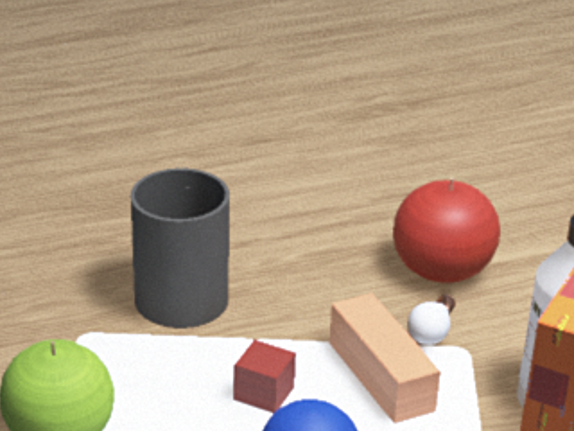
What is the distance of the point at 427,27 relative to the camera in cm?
151.8

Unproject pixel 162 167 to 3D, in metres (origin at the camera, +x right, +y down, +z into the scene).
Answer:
(-0.110, -0.042, 1.278)

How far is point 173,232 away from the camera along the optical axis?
3.408 feet

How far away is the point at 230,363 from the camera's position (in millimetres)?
1053

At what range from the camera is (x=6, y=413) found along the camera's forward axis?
93.8cm

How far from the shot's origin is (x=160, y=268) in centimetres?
105.9

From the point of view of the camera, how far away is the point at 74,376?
0.93 m

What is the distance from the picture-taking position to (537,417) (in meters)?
0.81

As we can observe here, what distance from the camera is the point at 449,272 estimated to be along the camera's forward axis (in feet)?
3.65

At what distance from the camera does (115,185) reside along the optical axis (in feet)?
4.11
